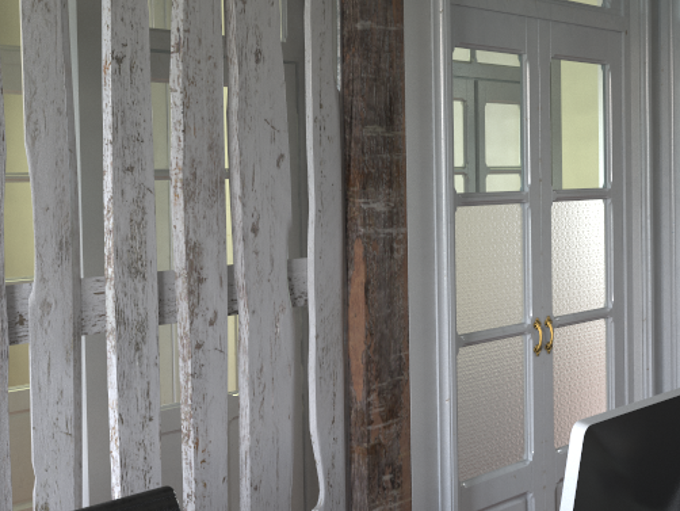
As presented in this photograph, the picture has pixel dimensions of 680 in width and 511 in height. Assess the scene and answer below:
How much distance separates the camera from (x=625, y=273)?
4.15 m

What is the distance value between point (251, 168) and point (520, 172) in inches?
45.2

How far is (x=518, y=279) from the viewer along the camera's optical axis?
3704 millimetres

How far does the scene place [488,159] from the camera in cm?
357

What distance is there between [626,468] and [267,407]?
3.94ft

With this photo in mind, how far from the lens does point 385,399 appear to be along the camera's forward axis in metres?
3.16

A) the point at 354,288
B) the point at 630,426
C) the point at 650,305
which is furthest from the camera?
the point at 650,305

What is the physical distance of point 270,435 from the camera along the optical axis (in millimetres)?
2923

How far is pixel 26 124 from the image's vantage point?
2.41 meters

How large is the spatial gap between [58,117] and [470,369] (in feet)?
5.13

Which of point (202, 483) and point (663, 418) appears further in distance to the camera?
point (202, 483)

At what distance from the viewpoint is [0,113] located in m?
2.36

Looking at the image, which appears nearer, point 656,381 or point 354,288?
point 354,288

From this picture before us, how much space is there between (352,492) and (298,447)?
6.61 feet

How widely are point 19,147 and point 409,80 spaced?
185 inches

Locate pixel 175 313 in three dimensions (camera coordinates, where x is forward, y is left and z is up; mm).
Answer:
(2721, 365, -129)

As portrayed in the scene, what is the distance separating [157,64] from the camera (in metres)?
4.54

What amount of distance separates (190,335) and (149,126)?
1.56 feet

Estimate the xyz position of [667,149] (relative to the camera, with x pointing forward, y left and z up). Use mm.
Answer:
(4196, -1166, 376)

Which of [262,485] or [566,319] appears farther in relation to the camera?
[566,319]

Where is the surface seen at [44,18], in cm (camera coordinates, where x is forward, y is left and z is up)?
(243, 59, 47)

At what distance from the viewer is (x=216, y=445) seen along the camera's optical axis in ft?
9.18

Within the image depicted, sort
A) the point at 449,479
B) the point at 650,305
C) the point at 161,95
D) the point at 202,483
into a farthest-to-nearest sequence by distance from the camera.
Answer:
the point at 161,95, the point at 650,305, the point at 449,479, the point at 202,483
